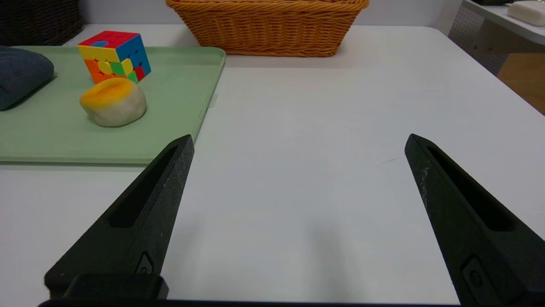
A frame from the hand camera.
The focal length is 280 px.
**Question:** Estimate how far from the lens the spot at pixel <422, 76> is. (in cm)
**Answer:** About 39.2 cm

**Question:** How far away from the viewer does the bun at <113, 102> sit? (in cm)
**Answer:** About 28.3 cm

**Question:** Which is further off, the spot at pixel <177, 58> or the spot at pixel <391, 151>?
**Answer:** The spot at pixel <177, 58>

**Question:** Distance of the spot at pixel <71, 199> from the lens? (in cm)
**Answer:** About 23.2 cm

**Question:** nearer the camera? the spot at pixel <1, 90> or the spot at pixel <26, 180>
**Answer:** The spot at pixel <26, 180>

